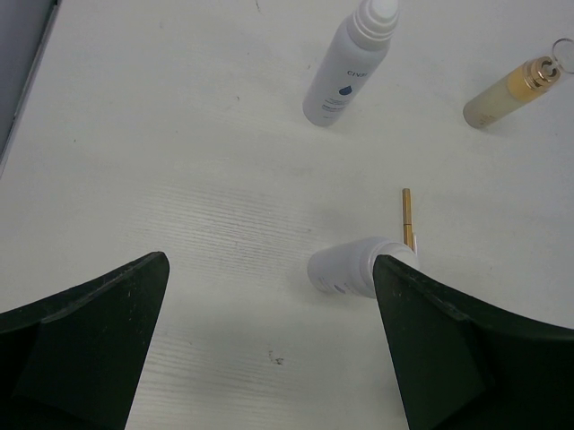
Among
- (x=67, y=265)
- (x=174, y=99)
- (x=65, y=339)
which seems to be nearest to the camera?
(x=65, y=339)

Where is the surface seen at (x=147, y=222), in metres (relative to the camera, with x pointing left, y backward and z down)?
(0.129, -0.333, 0.002)

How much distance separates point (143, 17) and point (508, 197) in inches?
17.90

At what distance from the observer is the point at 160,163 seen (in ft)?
1.129

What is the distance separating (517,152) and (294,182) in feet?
0.917

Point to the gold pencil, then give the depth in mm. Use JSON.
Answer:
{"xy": [406, 215], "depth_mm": 376}

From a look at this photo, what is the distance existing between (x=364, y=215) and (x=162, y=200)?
0.675 ft

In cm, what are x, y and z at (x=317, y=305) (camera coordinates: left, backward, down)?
(-3.4, -34.7, 8.4)

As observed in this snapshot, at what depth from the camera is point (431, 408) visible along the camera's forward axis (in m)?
0.095

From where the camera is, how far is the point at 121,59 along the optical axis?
356 millimetres

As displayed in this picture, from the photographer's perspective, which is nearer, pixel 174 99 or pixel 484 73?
pixel 174 99

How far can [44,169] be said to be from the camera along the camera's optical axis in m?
0.325

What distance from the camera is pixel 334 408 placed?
0.333 meters

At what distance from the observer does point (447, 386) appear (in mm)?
86

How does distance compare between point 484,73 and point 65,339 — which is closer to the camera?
point 65,339

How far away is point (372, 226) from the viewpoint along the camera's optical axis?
37.1 cm

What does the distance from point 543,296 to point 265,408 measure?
0.330 meters

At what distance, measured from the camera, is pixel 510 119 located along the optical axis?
0.425 metres
